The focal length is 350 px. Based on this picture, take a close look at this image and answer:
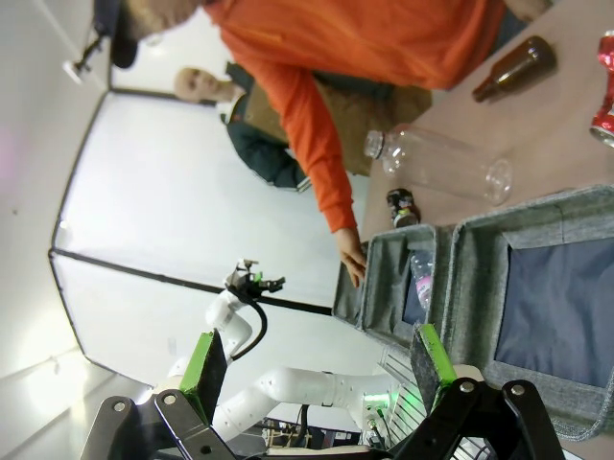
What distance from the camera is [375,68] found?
2.267 ft

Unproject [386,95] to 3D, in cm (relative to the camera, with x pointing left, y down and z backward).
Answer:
(-32.8, -58.9, -135.4)

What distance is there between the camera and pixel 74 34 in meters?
1.44

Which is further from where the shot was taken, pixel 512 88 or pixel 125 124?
pixel 125 124

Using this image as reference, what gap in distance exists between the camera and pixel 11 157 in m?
1.27

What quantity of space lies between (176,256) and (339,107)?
0.92 meters

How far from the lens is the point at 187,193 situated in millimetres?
1481

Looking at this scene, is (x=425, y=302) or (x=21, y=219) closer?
(x=425, y=302)

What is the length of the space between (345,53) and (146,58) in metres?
1.37

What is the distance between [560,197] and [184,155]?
151.2 centimetres

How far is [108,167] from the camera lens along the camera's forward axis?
1450 millimetres

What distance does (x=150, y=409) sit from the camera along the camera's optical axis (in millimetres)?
92

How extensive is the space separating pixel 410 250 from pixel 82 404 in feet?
8.02

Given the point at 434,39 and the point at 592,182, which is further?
the point at 434,39

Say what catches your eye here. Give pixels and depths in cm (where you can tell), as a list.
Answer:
- basket (477,288): 44.8 cm
- red can (609,93)

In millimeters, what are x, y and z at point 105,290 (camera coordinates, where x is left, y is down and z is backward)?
(949, 254, -1442)

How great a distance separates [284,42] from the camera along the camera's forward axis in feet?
2.10

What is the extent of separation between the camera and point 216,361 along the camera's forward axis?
12.4 centimetres
